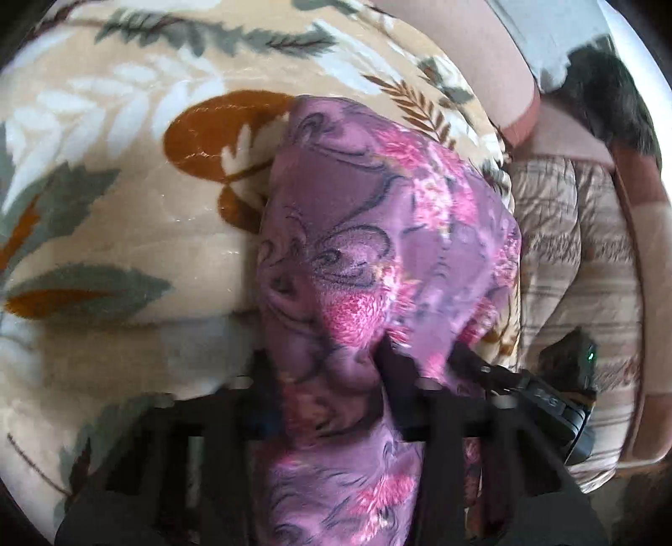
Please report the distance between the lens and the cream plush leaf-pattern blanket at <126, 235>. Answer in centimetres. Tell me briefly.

8.1 cm from the camera.

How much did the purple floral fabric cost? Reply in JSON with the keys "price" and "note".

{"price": null, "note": "The photo doesn't show what the fabric cost, so I can't tell."}

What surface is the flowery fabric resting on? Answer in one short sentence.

It is resting on a soft cream cover with a leaf pattern.

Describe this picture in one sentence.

A wrist or hand-held camera looks down past black gripper jaws at a purple cloth with pink flowers and dark swirls, lying on a cream leaf-patterned cover.

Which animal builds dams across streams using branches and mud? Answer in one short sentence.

Beavers build dams from branches and mud.

